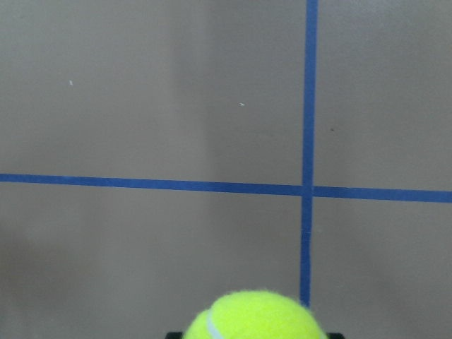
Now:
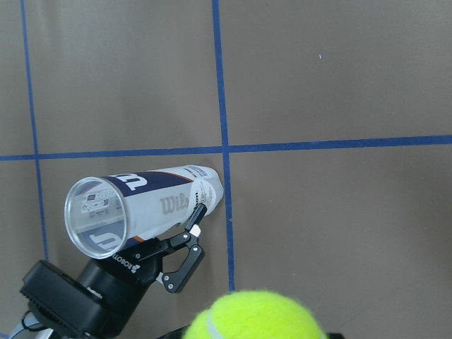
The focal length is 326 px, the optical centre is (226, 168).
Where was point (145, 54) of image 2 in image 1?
out of view
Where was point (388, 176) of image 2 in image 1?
[132, 219]
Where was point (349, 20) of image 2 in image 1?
[97, 48]
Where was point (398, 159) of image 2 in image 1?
[141, 202]
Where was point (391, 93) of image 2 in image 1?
[135, 131]
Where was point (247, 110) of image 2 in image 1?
[4, 135]
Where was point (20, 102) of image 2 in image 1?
out of view
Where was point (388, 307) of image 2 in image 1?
out of view
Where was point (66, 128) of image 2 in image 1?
out of view
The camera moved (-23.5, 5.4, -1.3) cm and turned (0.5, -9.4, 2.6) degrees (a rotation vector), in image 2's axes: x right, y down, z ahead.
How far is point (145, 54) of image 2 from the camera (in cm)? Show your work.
Same point in image 1: out of view, so can't triangulate
Depth by eye: about 51.1 cm
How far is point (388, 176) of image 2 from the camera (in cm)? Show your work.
Same point in image 1: (132, 219)
Lens distortion: small
With the camera's turn undone = (132, 219) rotated by (-0.5, 9.4, -2.6) degrees = (190, 223)
Parallax in x = 190 - 388 = -198 px
Pixels from centre = 190 - 226 = -36 px
Depth = (focal length * move right - pixels from centre * move ahead) / parallax = (326 * (-23.5) - (-36) * (-1.3)) / (-198) = (-7661 - 46.8) / (-198) = -7707.8 / (-198) = 38.9 cm
